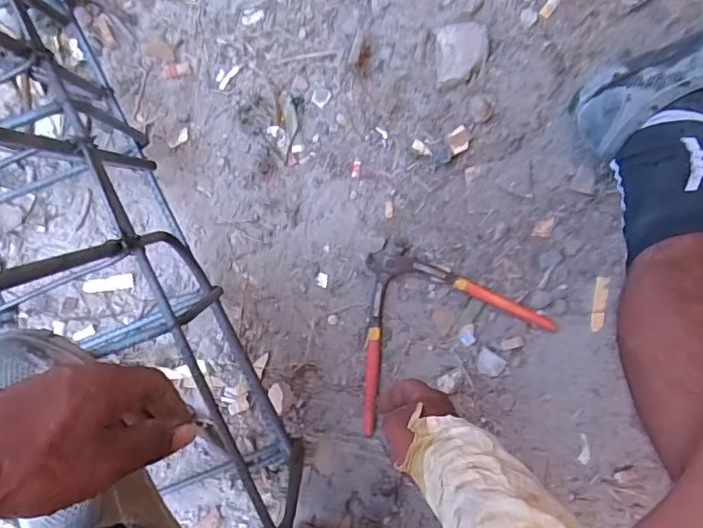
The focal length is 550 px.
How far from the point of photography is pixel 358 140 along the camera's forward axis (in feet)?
2.006

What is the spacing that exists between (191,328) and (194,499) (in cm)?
19.3

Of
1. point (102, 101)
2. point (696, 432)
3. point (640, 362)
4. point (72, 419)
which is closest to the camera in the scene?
point (72, 419)

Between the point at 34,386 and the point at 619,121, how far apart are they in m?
0.522

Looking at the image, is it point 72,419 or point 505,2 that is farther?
point 505,2

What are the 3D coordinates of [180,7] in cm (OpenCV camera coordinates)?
(-19.0, -28.5, 61.9)

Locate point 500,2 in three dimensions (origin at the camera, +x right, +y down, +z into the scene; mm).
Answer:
(160, -280, 588)

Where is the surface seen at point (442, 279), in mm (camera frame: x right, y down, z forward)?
(99, 17, 599)

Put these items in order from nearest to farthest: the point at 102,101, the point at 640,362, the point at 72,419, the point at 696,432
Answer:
the point at 72,419, the point at 696,432, the point at 640,362, the point at 102,101

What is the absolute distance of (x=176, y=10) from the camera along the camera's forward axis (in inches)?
24.43

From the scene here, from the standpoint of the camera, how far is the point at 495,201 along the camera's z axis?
60.2 centimetres

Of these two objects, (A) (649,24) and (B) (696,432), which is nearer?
(B) (696,432)

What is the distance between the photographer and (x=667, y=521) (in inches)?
12.30

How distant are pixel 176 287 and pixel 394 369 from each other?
0.872 ft

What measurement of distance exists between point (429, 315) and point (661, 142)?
0.937ft

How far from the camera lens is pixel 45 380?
11.52 inches

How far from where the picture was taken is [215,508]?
62.5cm

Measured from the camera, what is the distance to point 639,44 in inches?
23.06

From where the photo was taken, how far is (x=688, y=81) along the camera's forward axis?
1.644ft

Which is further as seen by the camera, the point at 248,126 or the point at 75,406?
the point at 248,126

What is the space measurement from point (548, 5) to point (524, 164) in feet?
0.546

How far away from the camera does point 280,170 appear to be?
2.032 feet

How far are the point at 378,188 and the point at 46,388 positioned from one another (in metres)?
0.408
